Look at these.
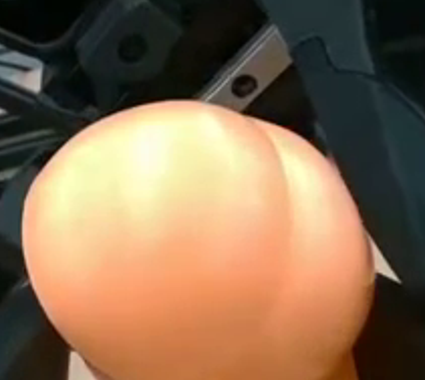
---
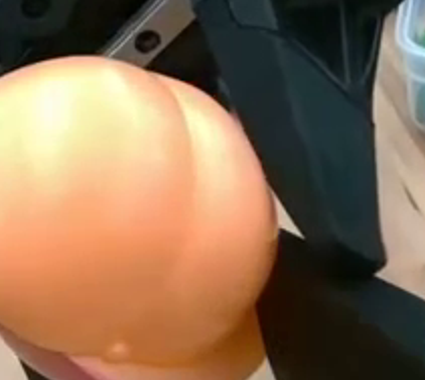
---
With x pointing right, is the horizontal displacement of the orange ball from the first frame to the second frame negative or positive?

negative

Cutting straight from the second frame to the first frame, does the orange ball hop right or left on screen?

right

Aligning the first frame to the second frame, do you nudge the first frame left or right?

left

